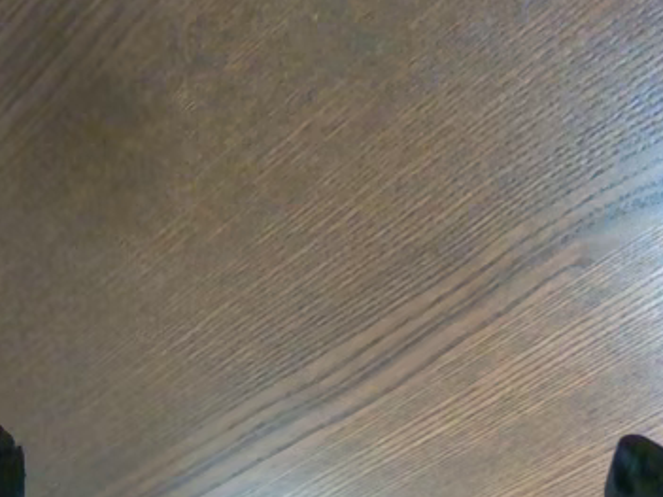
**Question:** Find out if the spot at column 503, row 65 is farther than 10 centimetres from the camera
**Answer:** yes

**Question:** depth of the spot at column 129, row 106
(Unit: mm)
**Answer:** Approximately 227 millimetres.

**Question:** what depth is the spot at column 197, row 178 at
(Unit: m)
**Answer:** Looks like 0.233 metres.

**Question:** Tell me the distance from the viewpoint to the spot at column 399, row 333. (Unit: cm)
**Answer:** 24.4 centimetres from the camera.

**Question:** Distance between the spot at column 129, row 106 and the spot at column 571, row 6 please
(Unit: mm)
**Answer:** Around 159 millimetres.

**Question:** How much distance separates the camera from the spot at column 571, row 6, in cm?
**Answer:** The depth is 20.2 centimetres.

